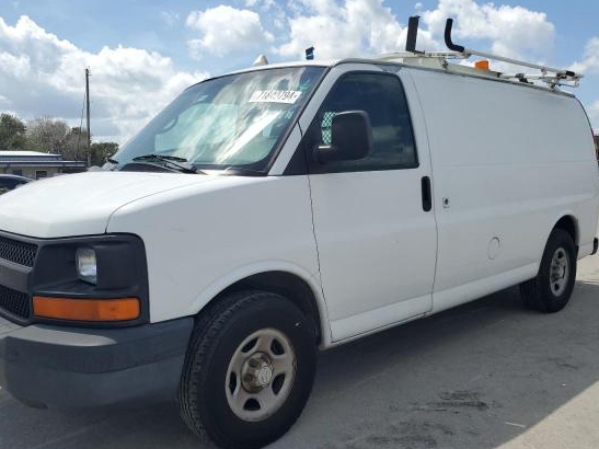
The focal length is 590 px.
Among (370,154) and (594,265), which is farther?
(594,265)

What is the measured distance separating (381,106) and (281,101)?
760mm

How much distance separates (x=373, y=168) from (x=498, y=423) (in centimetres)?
172

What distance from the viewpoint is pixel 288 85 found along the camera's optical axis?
3694mm

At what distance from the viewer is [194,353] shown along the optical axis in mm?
2877

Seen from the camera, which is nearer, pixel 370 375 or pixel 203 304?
pixel 203 304

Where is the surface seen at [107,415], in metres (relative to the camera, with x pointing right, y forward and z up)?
(-1.21, 3.70, -1.21)

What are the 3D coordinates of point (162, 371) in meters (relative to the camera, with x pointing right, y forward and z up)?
(-0.64, 2.74, -0.69)

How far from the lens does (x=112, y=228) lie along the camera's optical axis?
2657 mm

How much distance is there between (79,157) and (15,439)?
63762 mm

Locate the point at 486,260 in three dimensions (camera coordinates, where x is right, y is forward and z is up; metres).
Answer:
(1.50, 4.79, -0.29)

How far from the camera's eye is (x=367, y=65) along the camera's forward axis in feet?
13.0

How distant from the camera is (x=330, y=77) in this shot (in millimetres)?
3647

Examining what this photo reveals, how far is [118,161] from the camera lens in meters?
4.03

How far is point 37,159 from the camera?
46.3 m

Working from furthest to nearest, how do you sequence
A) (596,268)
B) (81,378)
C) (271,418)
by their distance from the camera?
(596,268) → (271,418) → (81,378)

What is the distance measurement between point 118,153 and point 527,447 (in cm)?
319

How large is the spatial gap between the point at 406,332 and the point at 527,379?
1.31 meters

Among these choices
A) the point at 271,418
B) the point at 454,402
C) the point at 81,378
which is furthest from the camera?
the point at 454,402

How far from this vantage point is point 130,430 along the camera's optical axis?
11.5ft

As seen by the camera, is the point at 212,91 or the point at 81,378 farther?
the point at 212,91

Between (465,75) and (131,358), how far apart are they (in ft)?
11.8

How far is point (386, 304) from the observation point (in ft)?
12.9
